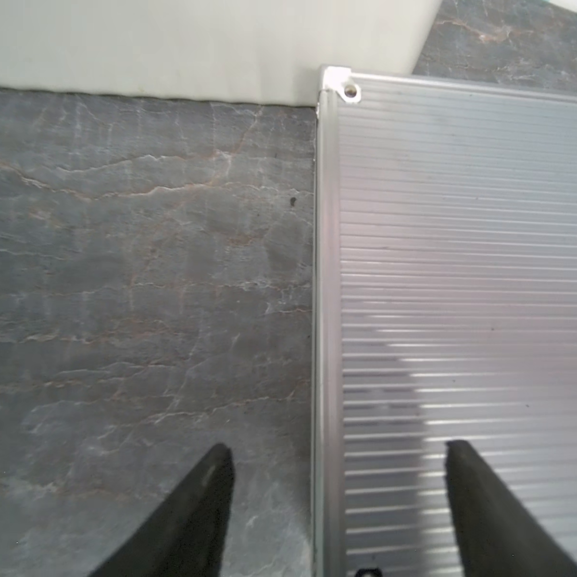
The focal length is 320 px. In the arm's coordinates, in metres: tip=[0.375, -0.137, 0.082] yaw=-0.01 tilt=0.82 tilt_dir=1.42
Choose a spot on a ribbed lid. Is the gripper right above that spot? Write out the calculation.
Ribbed lid: at (520, 300)
Where the gripper would land: (331, 455)
Gap right in the picture ≈ 0.077 m
Gap up in the picture ≈ 0.053 m
Picture right, in the arm's axes = (cos(yaw), sin(yaw)) = (cos(-0.01), sin(-0.01)) = (1.000, -0.010)
Picture up, in the arm's axes = (-sin(yaw), cos(yaw)) = (0.010, 1.000)
Move = gap right * picture right + gap up * picture up = 0.077 * (1.000, -0.010) + 0.053 * (0.010, 1.000) = (0.078, 0.052) m
Target = tip + move = (0.375, -0.137) + (0.078, 0.052) = (0.453, -0.085) m
Length of the move = sqrt(0.078^2 + 0.052^2) = 0.094 m
Lined up (within 0.02 m)? 0.094 >= 0.02, so no
